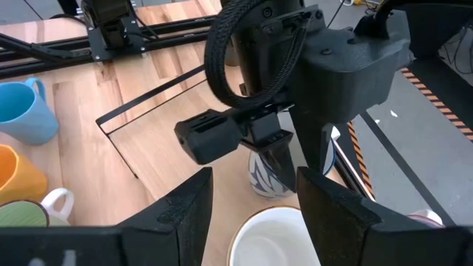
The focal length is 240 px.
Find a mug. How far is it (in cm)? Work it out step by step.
Position in the image: (28, 122)
Edges: (29, 78), (29, 144)
Apparent size = 144 - 78 = 66 px
Actual size ≈ 12.5 cm
Distance = focal length × actual size / apparent size = 240 × 12.5 / 66 = 45.5 cm
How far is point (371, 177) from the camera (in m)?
1.452
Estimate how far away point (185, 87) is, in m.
0.392
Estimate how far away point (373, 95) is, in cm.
14.6
